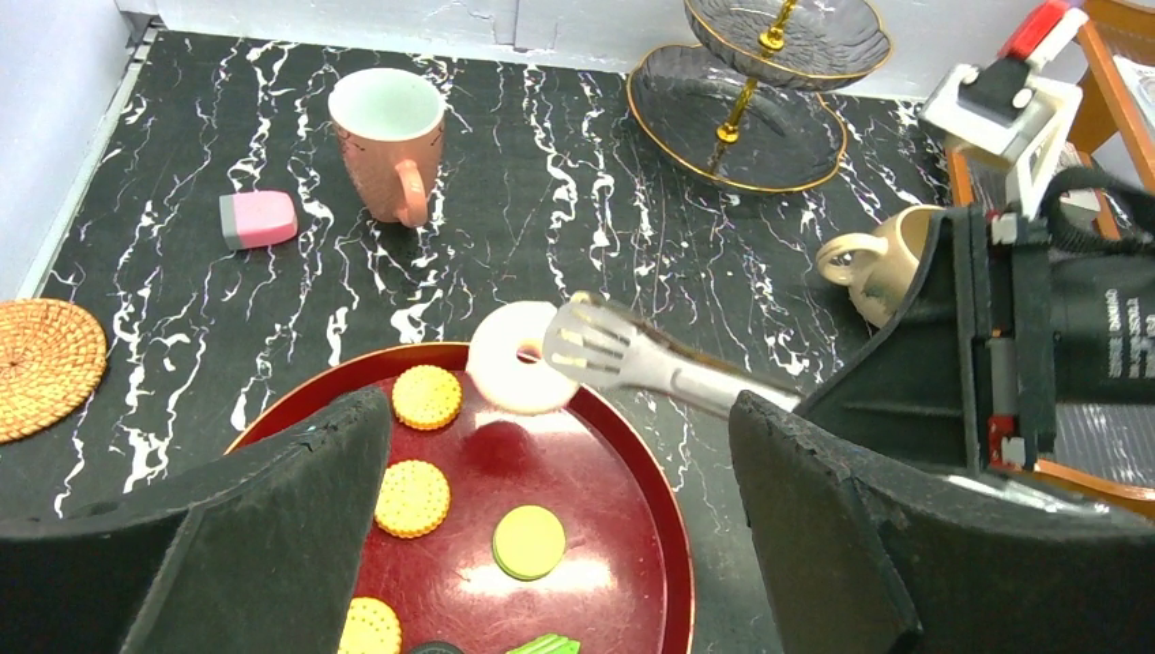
Would a hand coming straight in from the right edge of the frame pass the white donut's horizontal position before reaching the small pink block at <258, 211>'s? Answer: yes
Plotting raw top-origin pixel (x, y) centers on a standard y-up chart, which point sits nearer the chart's bottom, the white donut or the beige mug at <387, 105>? Answer: the beige mug
In a mirrored, selfie-style preview of this shot, which way from the white donut is the small pink block at <258, 211>: right or left? Answer: right
